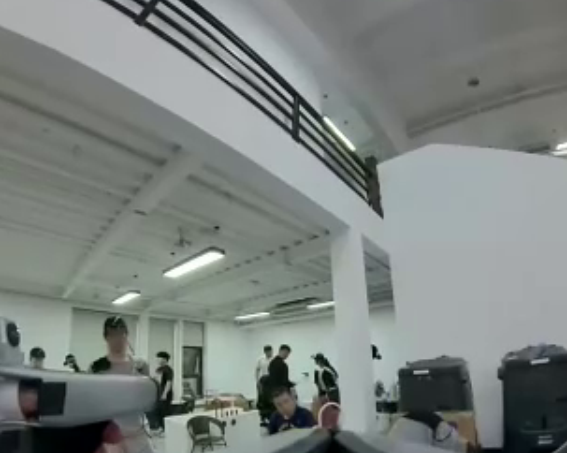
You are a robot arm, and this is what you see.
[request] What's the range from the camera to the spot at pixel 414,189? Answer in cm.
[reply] 317.7 centimeters
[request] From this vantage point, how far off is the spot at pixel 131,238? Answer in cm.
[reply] 313.3 centimeters
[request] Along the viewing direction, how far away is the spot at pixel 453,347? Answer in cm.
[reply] 221.7 centimeters
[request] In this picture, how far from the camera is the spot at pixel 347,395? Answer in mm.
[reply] 1944 millimeters
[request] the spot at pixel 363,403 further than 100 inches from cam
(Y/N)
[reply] N
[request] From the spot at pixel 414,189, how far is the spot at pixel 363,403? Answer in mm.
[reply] 2473 millimeters
